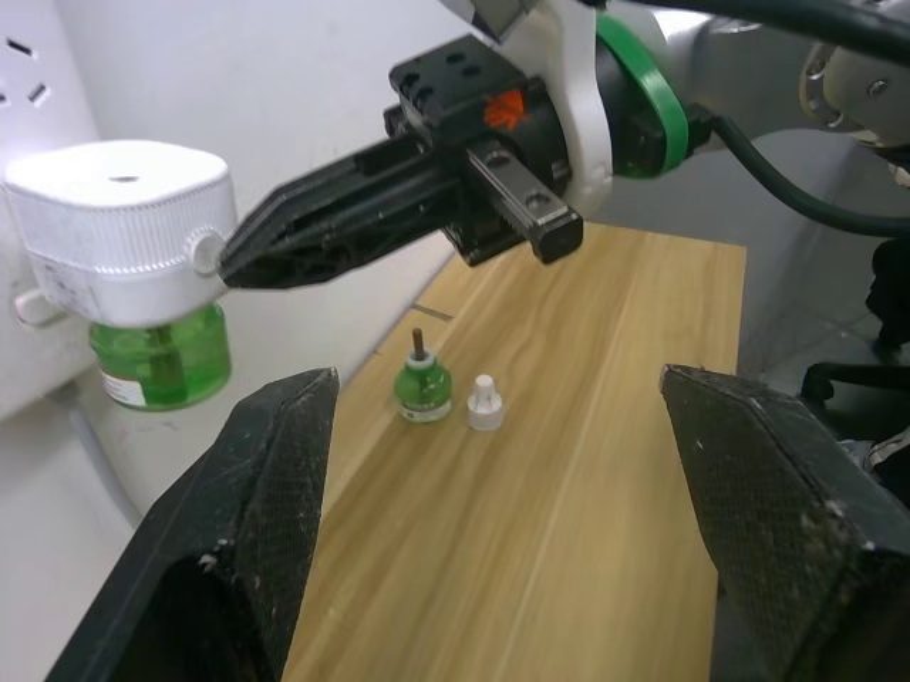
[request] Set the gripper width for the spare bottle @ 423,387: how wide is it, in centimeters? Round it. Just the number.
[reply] 4
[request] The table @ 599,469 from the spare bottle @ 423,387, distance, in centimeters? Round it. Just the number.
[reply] 14
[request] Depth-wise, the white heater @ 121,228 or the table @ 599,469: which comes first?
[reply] white heater
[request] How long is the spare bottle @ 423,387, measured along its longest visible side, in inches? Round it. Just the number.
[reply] 3
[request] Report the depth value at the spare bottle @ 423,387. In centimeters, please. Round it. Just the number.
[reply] 43
